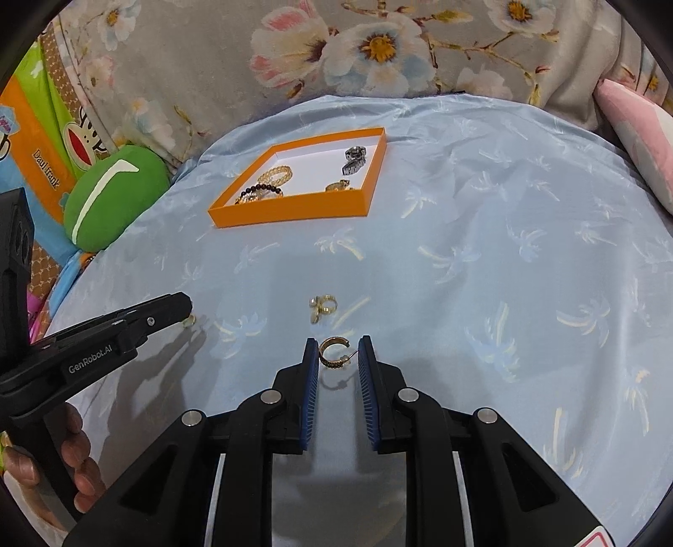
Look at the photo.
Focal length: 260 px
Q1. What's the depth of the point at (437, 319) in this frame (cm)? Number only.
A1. 15.8

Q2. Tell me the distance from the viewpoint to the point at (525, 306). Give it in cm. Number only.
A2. 14.4

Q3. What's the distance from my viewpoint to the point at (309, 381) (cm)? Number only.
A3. 9.1

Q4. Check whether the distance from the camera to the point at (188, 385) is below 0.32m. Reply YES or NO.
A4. YES

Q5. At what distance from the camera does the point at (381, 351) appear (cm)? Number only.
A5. 15.4

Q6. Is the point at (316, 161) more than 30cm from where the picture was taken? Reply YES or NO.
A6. YES

